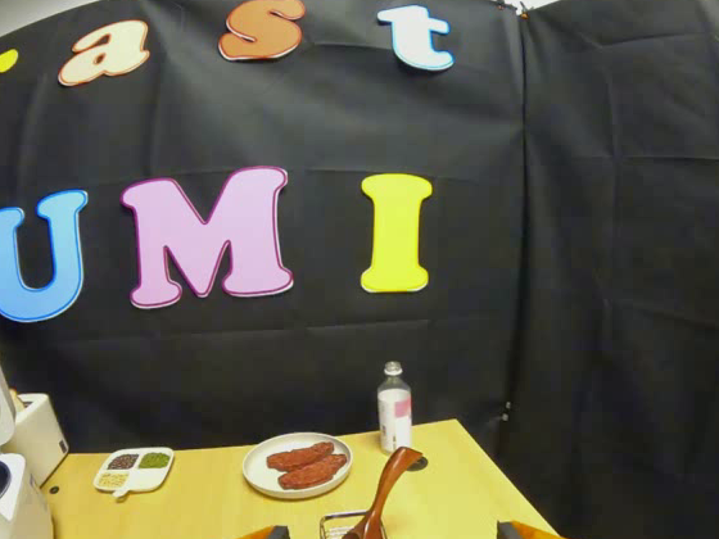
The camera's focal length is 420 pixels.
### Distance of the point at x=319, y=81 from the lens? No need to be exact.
The range from the camera to the point at x=319, y=81 is 91 centimetres.

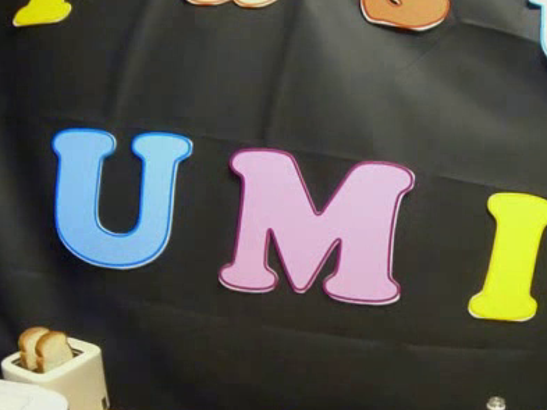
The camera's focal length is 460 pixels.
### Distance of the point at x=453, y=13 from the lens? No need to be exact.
The range from the camera to the point at x=453, y=13 is 89 centimetres.

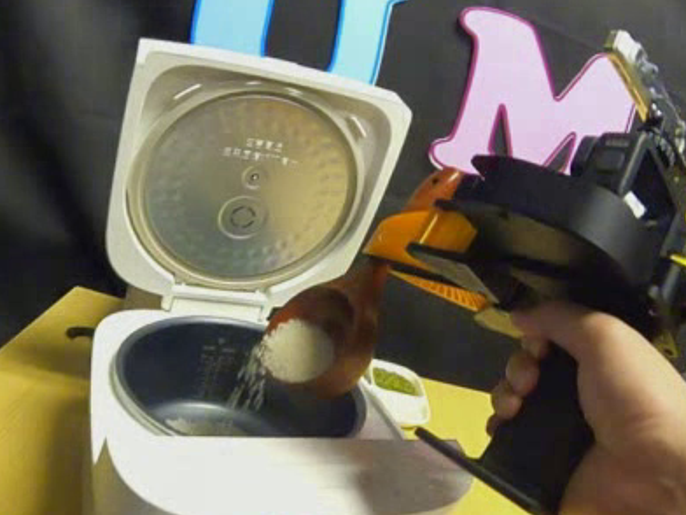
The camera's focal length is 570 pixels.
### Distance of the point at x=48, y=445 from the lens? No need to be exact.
The range from the camera to the point at x=48, y=445 is 44 centimetres.

